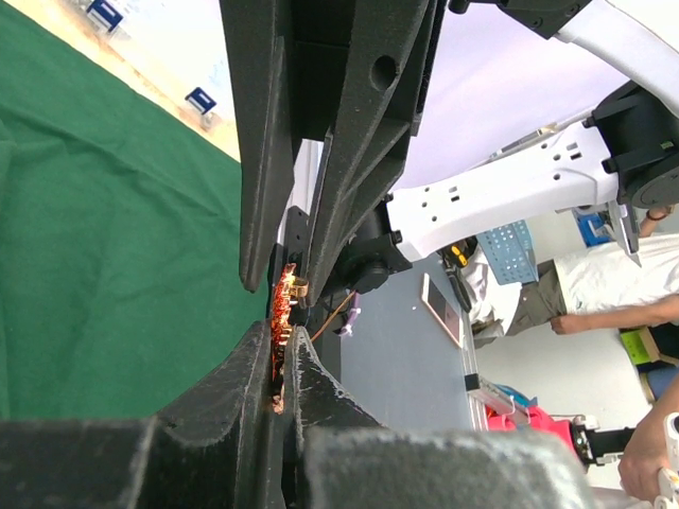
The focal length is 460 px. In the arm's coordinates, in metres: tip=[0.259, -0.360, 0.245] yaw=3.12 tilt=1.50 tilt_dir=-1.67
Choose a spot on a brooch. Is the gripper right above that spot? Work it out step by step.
Brooch: pixel (281, 306)
Where the gripper would land: (15, 446)
Gap right in the picture ≈ -0.008 m (measured in the arm's xy plane; from this camera angle, the point appears right of the landing spot)
Gap up in the picture ≈ 0.004 m
Picture right, in the arm's axes = (cos(yaw), sin(yaw)) = (cos(3.12), sin(3.12)) = (-1.000, 0.022)
Picture up, in the arm's axes = (-sin(yaw), cos(yaw)) = (-0.022, -1.000)
Move = gap right * picture right + gap up * picture up = -0.008 * (-1.000, 0.022) + 0.004 * (-0.022, -1.000) = (0.008, -0.004) m
New position = tip + move = (0.259, -0.360) + (0.008, -0.004) = (0.267, -0.364) m
Distance to move = sqrt(0.008^2 + (-0.004)^2) = 0.009 m
Lined up (within 0.02 m)? 0.009 < 0.02, so yes
